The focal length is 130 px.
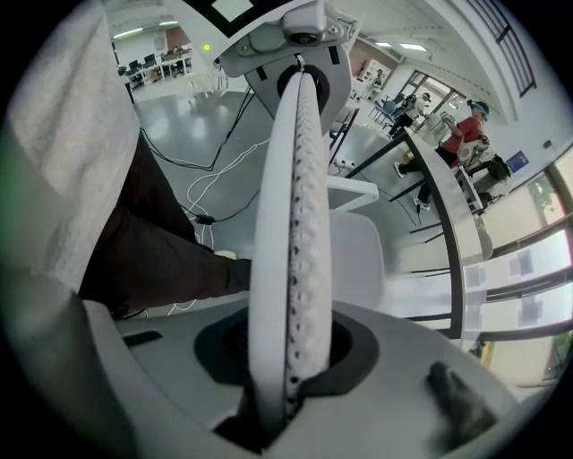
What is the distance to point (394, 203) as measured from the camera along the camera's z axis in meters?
1.306

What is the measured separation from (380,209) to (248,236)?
1.273m

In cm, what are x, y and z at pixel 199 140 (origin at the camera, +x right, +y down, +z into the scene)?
(-86.2, -85.0, 98.6)

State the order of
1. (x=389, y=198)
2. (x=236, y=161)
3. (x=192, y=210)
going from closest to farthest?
(x=192, y=210) → (x=236, y=161) → (x=389, y=198)

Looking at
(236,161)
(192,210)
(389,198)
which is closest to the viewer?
(192,210)

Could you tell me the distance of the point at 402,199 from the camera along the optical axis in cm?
137.6

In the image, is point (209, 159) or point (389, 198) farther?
point (389, 198)

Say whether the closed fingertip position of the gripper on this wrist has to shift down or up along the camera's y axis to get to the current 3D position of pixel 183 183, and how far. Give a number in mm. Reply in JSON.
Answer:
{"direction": "up", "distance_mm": 410}

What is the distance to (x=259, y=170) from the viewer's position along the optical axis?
1.005 metres

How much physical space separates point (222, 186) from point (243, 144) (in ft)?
1.593

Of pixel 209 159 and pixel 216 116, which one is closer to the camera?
pixel 209 159

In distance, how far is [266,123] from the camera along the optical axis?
1.232 meters

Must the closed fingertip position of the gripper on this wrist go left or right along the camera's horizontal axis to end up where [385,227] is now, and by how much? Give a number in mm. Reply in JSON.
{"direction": "right", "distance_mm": 927}

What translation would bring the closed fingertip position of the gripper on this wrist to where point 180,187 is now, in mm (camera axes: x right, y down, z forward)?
(-816, -372, 710)

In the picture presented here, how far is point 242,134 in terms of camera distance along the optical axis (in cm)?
110.9

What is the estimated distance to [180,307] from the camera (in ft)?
1.923

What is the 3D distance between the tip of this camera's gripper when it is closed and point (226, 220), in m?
0.847

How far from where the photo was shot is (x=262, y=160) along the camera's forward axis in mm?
1046

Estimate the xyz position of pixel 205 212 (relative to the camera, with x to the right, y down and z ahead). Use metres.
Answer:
(-0.576, -0.125, 0.819)

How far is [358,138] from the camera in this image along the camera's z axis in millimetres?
1716

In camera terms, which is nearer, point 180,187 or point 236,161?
point 180,187

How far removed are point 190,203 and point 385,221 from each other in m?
1.686

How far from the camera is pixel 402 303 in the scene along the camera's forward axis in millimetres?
923

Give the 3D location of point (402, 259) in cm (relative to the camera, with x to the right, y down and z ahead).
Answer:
(108.7, 28.2, 107.8)

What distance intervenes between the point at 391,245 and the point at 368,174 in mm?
856

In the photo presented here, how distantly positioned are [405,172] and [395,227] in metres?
1.177

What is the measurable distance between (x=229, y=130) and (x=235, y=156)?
0.410 m
